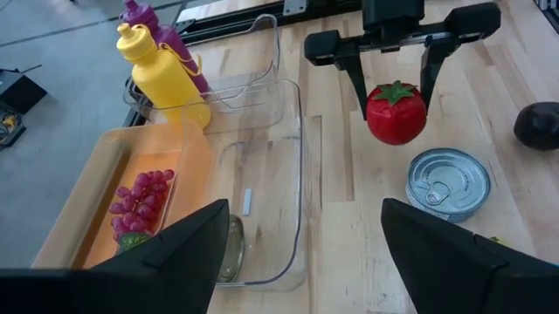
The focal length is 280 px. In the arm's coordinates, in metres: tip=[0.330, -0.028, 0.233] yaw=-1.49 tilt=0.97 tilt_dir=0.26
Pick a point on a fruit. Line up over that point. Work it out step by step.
Fruit: at (395, 111)
Where the gripper would land: (349, 301)
Gap right in the image ≈ 0.074 m
Gap up in the image ≈ 0.158 m
Image right, in the arm's axes = (cos(yaw), sin(yaw)) = (cos(-1.49), sin(-1.49)) = (0.081, -0.997)
Image up, in the arm's axes = (-sin(yaw), cos(yaw)) = (0.997, 0.081)
Move = gap right × image right + gap up × image up = 0.074 × (0.081, -0.997) + 0.158 × (0.997, 0.081) = (0.164, -0.061) m
Target = tip + move = (0.330, -0.028) + (0.164, -0.061) = (0.494, -0.089) m
Length of the move = √(0.164² + (-0.061)²) = 0.175 m
Lined up to begin with (within 0.02 m)? 0.175 ≥ 0.02, so no
